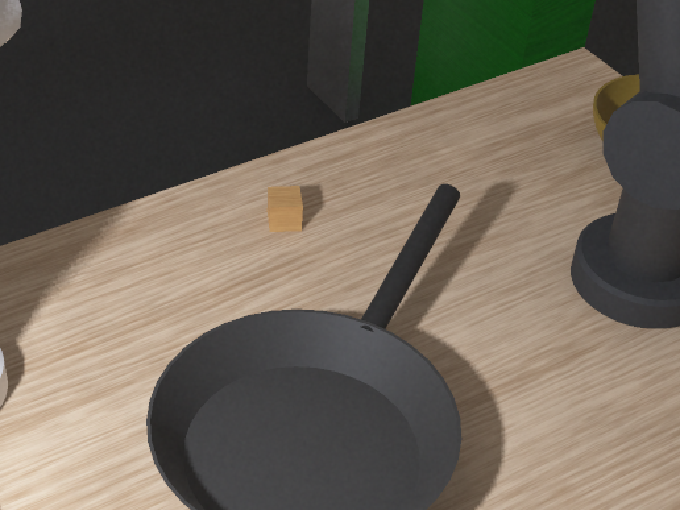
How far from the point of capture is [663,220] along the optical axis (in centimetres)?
108.4

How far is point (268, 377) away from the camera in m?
1.057

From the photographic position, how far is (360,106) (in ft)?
9.220

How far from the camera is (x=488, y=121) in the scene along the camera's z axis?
4.429 feet

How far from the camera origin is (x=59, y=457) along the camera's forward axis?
3.230 feet

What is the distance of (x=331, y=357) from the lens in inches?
41.94

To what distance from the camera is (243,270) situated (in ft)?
3.797

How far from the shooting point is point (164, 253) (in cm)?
116.8
